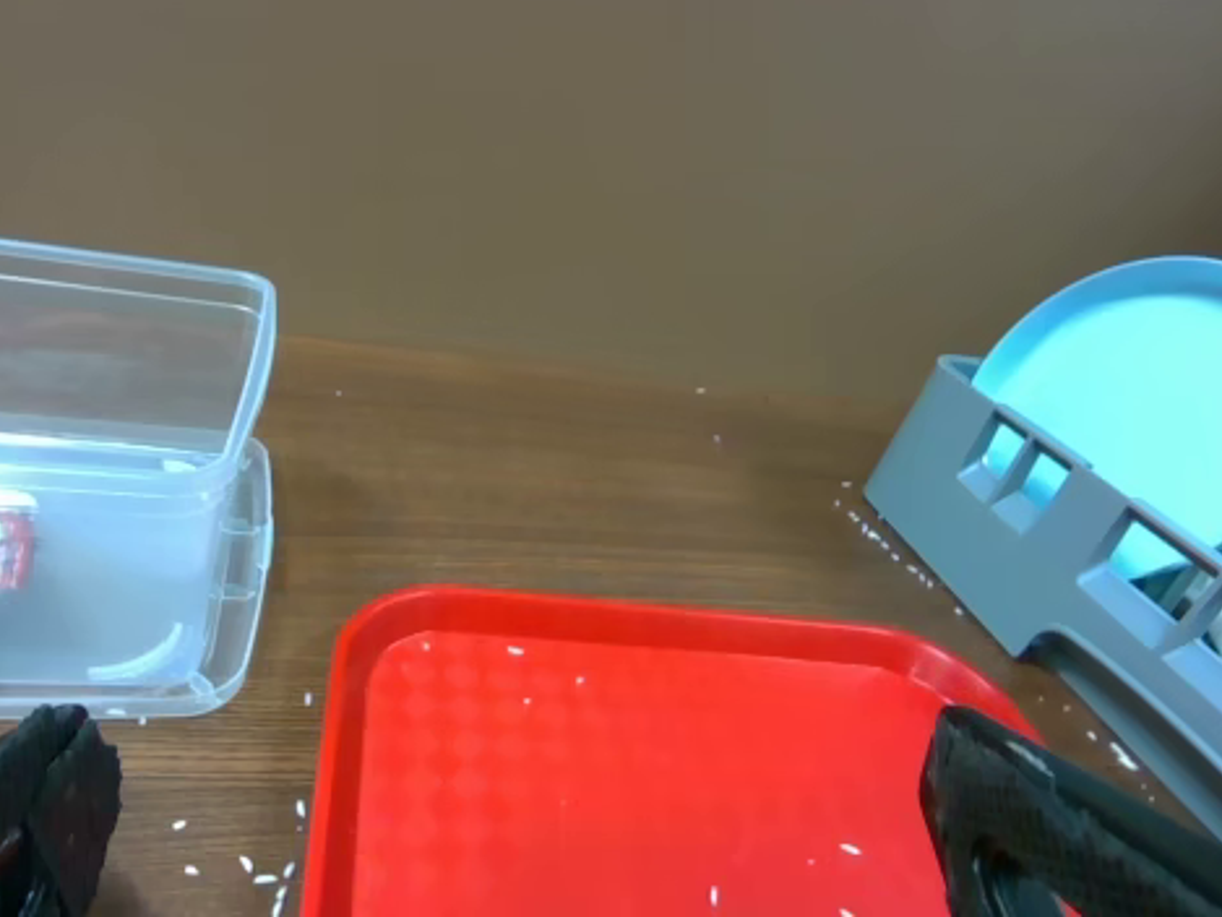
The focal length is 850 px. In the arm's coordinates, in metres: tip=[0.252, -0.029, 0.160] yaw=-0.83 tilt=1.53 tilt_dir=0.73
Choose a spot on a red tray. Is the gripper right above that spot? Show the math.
Red tray: pixel (603, 756)
Where the gripper would land: below the image
Offset right in the image ≈ 0.068 m
Offset up in the image ≈ 0.157 m
Image right, in the arm's axes = (cos(yaw), sin(yaw)) = (cos(-0.83), sin(-0.83)) = (0.675, -0.738)
Image up, in the arm's axes = (-sin(yaw), cos(yaw)) = (0.738, 0.675)
Move = offset right × image right + offset up × image up = 0.068 × (0.675, -0.738) + 0.157 × (0.738, 0.675) = (0.162, 0.056) m
New position = tip + move = (0.252, -0.029) + (0.162, 0.056) = (0.414, 0.027) m
Distance to move = √(0.162² + 0.056²) = 0.171 m
Lined up (within 0.02 m)? 0.171 ≥ 0.02, so no
